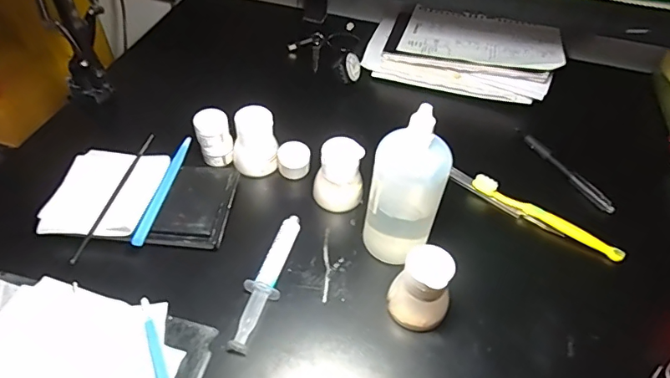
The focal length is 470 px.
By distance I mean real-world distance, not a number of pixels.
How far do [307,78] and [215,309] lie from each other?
1.214 feet

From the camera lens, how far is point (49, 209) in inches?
17.33

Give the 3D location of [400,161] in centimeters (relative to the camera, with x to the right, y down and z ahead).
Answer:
(5.2, -2.1, 37.0)

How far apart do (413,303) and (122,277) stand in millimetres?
255

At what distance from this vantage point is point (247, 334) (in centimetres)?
37.5

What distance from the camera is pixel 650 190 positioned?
51.7 cm

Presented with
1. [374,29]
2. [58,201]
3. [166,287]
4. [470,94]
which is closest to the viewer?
[166,287]

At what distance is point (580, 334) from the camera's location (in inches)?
15.79

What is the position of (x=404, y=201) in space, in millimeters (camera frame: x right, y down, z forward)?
(57, 11, 386)

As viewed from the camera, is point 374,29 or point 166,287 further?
point 374,29

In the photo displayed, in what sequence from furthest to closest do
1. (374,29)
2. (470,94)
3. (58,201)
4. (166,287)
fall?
(374,29) → (470,94) → (58,201) → (166,287)

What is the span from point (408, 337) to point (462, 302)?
61 mm

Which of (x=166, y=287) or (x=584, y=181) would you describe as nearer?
(x=166, y=287)

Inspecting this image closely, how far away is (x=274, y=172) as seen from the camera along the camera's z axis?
0.508 meters

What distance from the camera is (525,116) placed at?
0.582 metres

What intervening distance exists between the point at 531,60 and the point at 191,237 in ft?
1.538

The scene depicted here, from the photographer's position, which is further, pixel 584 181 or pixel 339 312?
pixel 584 181

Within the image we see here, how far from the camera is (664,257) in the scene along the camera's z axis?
1.555ft

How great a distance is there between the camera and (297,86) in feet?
2.165

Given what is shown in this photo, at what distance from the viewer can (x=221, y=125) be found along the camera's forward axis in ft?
1.590

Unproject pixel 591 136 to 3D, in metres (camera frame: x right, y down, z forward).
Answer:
(0.313, -0.064, 0.570)

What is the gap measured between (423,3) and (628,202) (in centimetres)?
40.0

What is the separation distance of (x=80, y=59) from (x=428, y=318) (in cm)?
46.7
